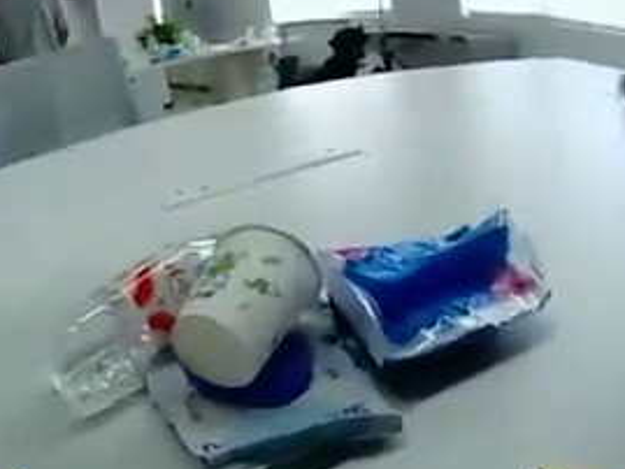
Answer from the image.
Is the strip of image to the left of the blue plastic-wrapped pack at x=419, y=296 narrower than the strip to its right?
no
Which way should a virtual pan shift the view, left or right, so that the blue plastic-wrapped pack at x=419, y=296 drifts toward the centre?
right
